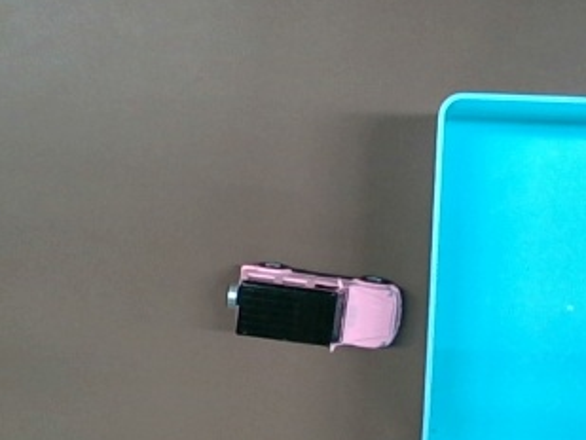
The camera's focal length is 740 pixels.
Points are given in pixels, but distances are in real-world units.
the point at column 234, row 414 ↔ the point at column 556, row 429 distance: 0.264 m
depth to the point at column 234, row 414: 0.596 m
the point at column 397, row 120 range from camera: 0.560 m
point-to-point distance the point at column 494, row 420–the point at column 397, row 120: 0.253 m
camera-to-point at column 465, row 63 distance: 0.550 m
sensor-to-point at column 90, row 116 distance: 0.581 m
